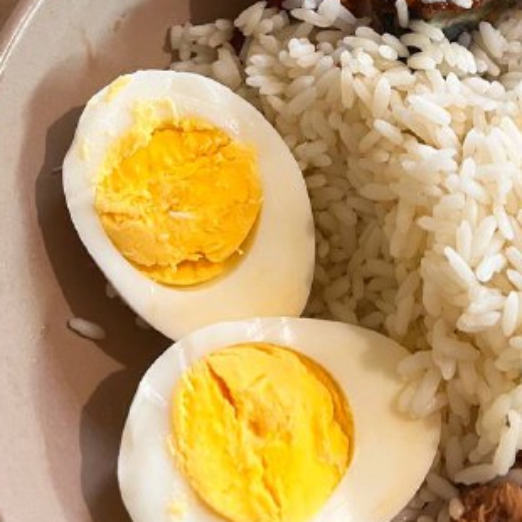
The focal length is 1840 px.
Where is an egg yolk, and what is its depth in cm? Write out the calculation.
Position in the image: (261, 435)
Opposite edges: (207, 357), (315, 512)
Apparent size = √((315 - 207)² + (512 - 357)²) = 189 px
Physical size ≈ 3.2 cm
Depth = focal length · physical size / apparent size = 1840 · 3.2 / 189 = 31.2 cm
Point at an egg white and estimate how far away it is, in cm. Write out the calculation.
Position in the image: (347, 506)
Opposite edges: (128, 506), (438, 415)
Apparent size = √((438 - 128)² + (506 - 415)²) = 323 px
Physical size ≈ 5.5 cm
Depth = focal length · physical size / apparent size = 1840 · 5.5 / 323 = 31.3 cm
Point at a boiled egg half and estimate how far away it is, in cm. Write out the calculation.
Position in the image: (270, 445)
Opposite edges: (122, 489), (438, 415)
Apparent size = √((438 - 122)² + (489 - 415)²) = 325 px
Physical size ≈ 5.5 cm
Depth = focal length · physical size / apparent size = 1840 · 5.5 / 325 = 31.1 cm
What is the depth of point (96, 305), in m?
0.328
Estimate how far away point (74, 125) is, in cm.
33.6
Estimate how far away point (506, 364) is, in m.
0.323
